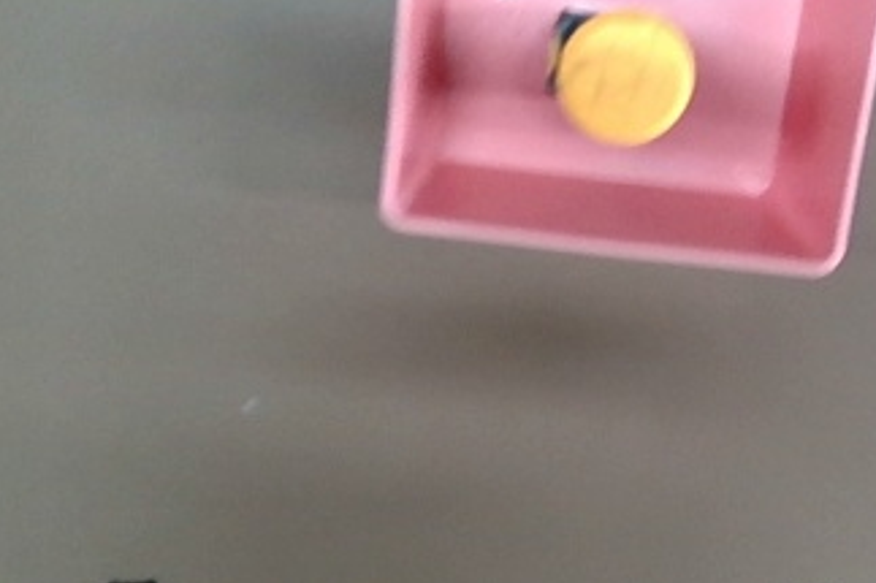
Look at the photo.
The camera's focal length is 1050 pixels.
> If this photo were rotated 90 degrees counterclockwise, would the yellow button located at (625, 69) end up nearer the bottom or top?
top
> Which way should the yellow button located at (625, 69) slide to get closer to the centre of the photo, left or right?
left
